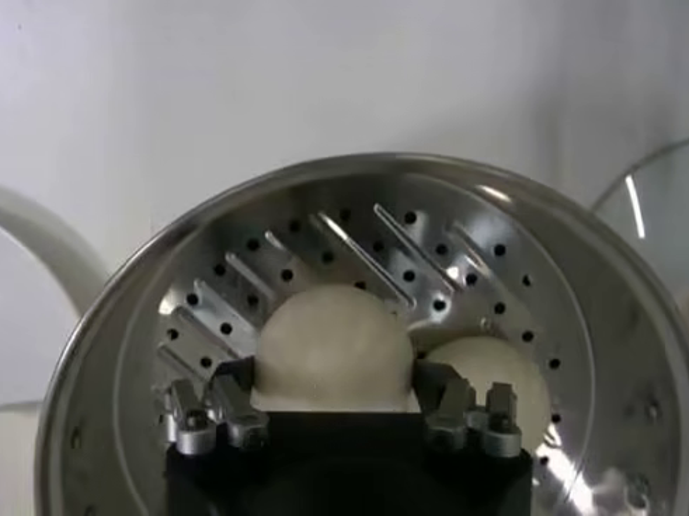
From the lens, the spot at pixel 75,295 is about 38.2 centimeters away.
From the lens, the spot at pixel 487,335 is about 27.2 centimeters away.
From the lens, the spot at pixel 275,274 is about 25.2 centimeters away.
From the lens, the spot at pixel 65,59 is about 35.0 centimeters away.
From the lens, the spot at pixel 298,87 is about 37.5 centimeters away.
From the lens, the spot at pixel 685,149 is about 42.0 centimeters away.
